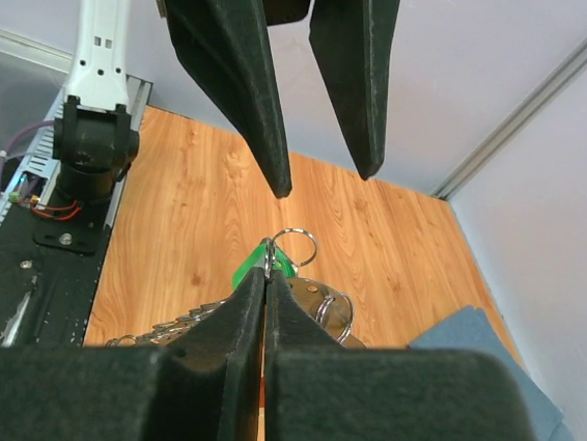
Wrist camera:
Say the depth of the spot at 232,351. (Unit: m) about 0.075 m
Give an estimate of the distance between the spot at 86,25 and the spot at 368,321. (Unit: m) about 0.525 m
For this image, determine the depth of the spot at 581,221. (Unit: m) about 0.713 m
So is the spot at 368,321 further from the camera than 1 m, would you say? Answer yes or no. no
